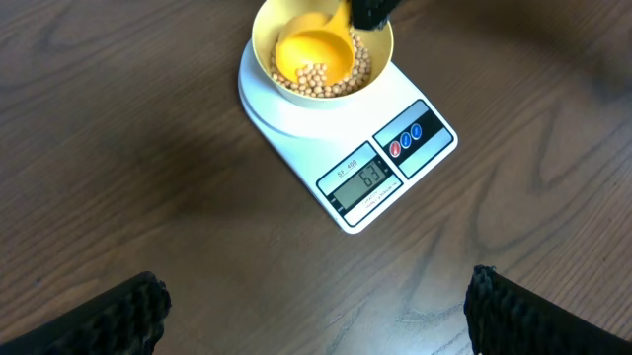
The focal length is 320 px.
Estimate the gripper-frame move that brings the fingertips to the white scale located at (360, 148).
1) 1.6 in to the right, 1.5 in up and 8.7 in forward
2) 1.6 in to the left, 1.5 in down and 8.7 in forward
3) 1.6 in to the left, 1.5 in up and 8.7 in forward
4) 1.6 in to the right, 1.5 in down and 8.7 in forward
4
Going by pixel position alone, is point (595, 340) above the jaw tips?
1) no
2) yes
1
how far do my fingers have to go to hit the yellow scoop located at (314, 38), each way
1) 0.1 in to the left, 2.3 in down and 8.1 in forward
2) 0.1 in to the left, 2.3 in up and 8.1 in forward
2
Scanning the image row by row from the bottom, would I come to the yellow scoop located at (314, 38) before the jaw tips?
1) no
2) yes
1
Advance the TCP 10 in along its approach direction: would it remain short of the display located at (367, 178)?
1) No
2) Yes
1
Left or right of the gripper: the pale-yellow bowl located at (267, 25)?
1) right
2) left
2
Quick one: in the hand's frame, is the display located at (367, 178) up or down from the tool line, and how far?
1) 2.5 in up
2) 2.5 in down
2
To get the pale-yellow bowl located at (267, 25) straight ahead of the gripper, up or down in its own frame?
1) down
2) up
2
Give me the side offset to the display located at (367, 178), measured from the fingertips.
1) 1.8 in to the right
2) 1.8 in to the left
1
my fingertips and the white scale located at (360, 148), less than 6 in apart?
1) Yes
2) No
2
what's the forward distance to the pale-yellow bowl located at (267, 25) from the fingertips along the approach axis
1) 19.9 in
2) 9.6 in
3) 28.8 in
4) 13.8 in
2
